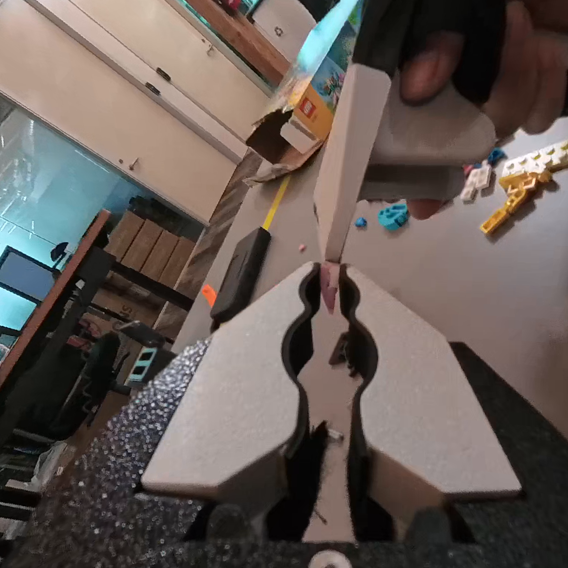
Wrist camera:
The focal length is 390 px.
Prompt: Who's closer to the camera, pixel (141,333) or pixel (514,307)?
Response: pixel (514,307)

Prompt: What's the range from the camera to pixel (88,220)?
Response: about 152.3 inches

Prompt: What distance is pixel (167,107) from the camera at?
Response: about 174.4 inches

Prompt: Find the distance between pixel (96,429) and the camera.
Response: about 20.6 inches

Prompt: From the camera's point of view, is pixel (463,226) or pixel (499,106) farther away?
Response: pixel (463,226)

Prompt: What distance is there between pixel (96,429) and pixel (141,333)?
Response: about 5.3 inches

